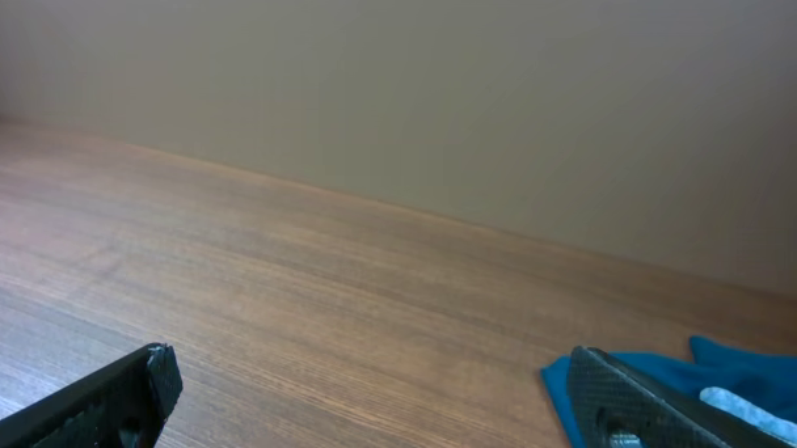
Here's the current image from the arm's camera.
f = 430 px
Q1. Compared with the jaws, is the blue garment near <754, 375> on the left or the right? Answer in a sentence.
A1. The blue garment near <754, 375> lies to the gripper's right.

Q2. How far does the hand have to reach forward to get level with the blue garment near <754, 375>? Answer in a sentence.
A2. The forward distance from the fingertips along the approach axis to the blue garment near <754, 375> is 8.0 in.

